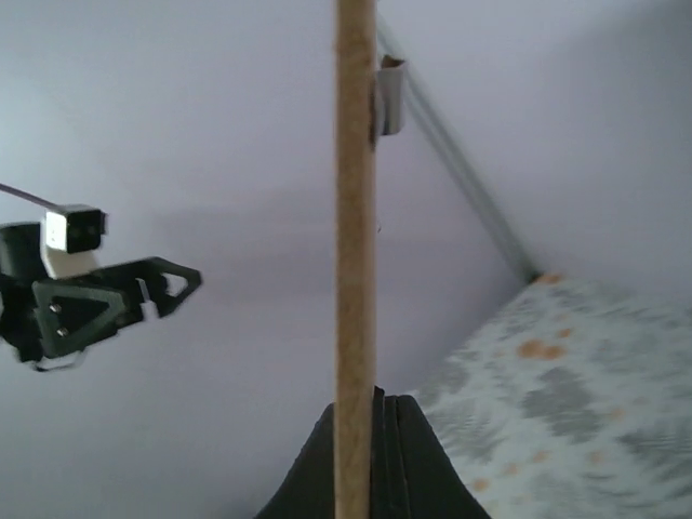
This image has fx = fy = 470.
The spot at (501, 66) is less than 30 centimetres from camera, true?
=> no
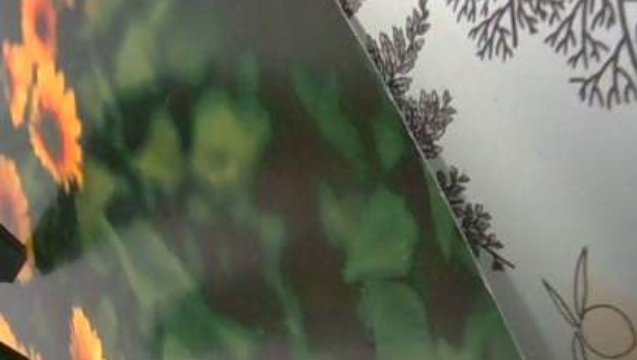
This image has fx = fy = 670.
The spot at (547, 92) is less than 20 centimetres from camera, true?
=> yes
